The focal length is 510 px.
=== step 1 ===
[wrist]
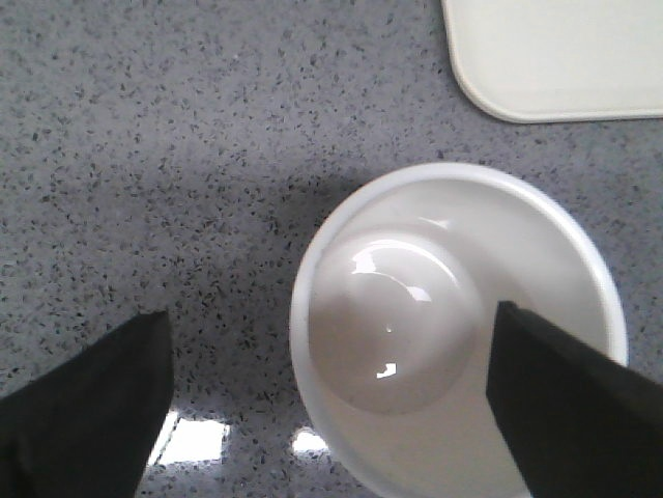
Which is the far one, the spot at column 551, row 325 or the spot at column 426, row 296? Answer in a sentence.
From the camera's viewpoint, the farther of the spot at column 551, row 325 and the spot at column 426, row 296 is the spot at column 426, row 296.
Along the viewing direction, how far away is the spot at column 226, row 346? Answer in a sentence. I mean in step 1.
The distance from the camera to the spot at column 226, row 346 is 21.2 cm.
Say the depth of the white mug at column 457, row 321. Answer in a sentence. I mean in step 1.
The camera depth at the white mug at column 457, row 321 is 22.5 cm.
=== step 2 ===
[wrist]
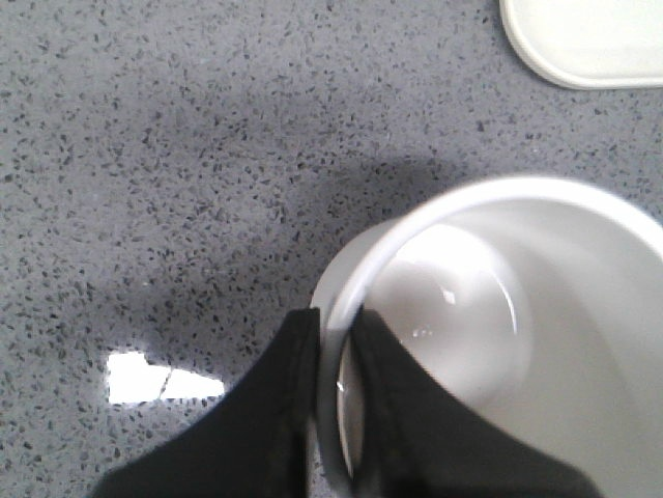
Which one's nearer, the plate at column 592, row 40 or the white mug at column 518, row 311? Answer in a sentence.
Between the white mug at column 518, row 311 and the plate at column 592, row 40, the nearer to the camera turns out to be the white mug.
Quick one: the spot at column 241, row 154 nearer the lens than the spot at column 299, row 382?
No.
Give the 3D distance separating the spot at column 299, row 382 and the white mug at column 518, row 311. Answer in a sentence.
A string stretched from the spot at column 299, row 382 to the white mug at column 518, row 311 would measure 11.6 cm.
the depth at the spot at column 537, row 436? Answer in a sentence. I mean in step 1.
The camera depth at the spot at column 537, row 436 is 9.0 cm.
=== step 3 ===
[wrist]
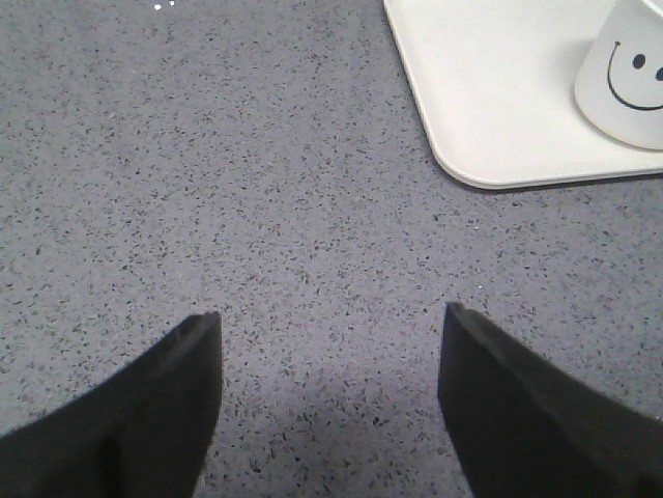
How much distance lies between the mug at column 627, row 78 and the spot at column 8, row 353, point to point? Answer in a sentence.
The direct distance between the mug at column 627, row 78 and the spot at column 8, row 353 works out to 36.5 cm.
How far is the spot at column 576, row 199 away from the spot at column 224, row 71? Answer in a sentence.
A straight line from the spot at column 576, row 199 to the spot at column 224, row 71 would be 24.7 cm long.
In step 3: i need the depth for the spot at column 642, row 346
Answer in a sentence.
The spot at column 642, row 346 is at a depth of 25.9 cm.
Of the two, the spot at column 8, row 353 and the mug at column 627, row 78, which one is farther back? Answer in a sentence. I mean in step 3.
Comparing how far the spot at column 8, row 353 and the mug at column 627, row 78 are from the camera, the farther is the mug at column 627, row 78.
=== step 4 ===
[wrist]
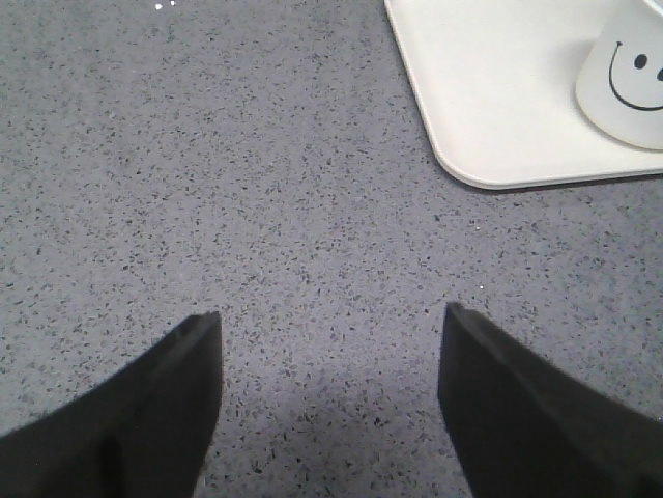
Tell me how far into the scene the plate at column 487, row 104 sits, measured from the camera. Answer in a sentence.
The camera is separated from the plate at column 487, row 104 by 34.9 cm.
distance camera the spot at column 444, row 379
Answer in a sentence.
The range from the camera to the spot at column 444, row 379 is 11.4 cm.
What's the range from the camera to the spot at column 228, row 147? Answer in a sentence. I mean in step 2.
The spot at column 228, row 147 sits 18.8 cm from the camera.
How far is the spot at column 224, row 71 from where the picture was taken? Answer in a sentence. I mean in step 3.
The spot at column 224, row 71 sits 35.9 cm from the camera.
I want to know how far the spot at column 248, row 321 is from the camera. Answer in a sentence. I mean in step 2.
The range from the camera to the spot at column 248, row 321 is 18.5 cm.
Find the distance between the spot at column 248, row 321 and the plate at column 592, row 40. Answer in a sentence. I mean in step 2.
The spot at column 248, row 321 and the plate at column 592, row 40 are 17.6 cm apart.
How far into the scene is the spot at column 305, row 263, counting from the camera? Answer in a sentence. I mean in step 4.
The camera depth at the spot at column 305, row 263 is 27.6 cm.
